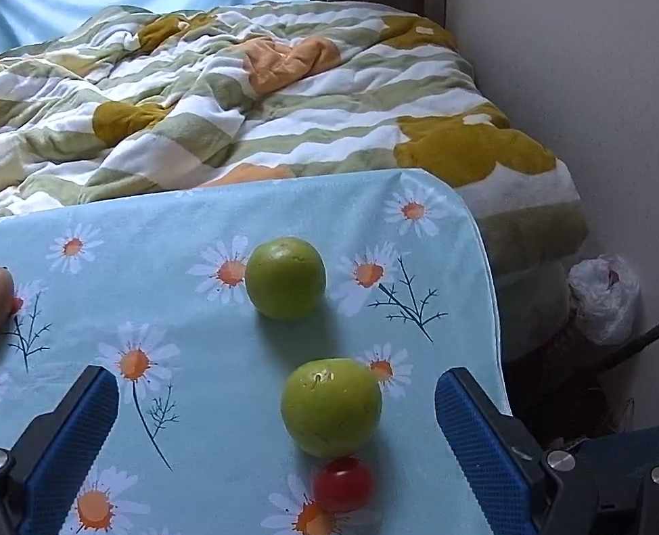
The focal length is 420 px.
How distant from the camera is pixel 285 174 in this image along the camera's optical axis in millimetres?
568

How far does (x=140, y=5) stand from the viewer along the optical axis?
1.14 m

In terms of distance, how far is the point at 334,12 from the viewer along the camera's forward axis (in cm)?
100.7

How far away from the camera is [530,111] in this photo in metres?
0.84

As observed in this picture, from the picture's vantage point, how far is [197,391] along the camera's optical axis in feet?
0.80

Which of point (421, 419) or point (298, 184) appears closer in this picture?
point (421, 419)

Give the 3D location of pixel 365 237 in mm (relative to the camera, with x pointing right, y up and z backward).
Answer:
(28, 23, -320)

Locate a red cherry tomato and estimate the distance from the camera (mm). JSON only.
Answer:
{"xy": [344, 485], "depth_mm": 196}

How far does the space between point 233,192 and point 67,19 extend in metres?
1.41

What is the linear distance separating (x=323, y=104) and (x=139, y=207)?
1.657ft

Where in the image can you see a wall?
(645,35)

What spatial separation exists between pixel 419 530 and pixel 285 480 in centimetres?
8.4

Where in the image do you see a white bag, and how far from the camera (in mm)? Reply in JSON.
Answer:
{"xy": [604, 292], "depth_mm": 605}

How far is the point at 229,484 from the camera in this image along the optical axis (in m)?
0.21

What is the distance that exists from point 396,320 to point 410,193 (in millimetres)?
123

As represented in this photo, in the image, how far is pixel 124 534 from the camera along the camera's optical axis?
0.19 m

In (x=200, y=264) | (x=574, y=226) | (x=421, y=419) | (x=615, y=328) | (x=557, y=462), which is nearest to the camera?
(x=557, y=462)

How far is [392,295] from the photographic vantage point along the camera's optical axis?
0.29 m

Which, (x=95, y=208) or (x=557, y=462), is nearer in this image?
(x=557, y=462)

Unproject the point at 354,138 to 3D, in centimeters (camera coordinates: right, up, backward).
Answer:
(4.1, 19.5, -61.0)
